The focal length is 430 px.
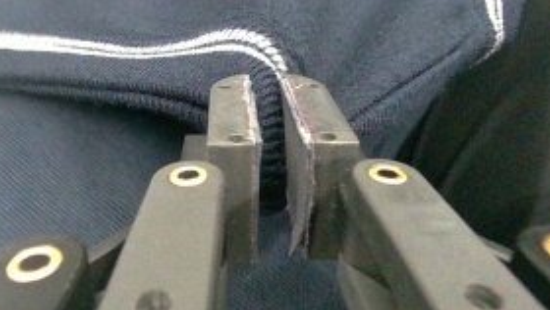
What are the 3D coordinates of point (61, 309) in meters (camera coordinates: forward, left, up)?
(0.053, 0.027, -0.020)

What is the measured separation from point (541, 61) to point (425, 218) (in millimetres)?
363

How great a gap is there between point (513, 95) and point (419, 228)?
0.343 m

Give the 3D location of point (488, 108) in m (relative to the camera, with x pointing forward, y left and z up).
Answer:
(0.362, -0.174, 0.038)

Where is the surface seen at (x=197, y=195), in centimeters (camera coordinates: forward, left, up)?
(7.3, 1.3, -0.7)

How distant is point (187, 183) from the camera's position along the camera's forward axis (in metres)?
0.076

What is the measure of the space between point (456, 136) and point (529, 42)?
105 millimetres

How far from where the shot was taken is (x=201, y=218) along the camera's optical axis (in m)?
0.068

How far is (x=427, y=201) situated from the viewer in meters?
0.074

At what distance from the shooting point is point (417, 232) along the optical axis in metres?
0.067

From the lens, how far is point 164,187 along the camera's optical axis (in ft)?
0.245

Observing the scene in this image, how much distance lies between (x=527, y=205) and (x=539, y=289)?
303 mm

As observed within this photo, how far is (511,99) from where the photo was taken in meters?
0.358

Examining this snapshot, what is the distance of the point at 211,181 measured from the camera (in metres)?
0.077

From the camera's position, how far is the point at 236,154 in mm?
87

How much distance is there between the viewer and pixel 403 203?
7.4 cm
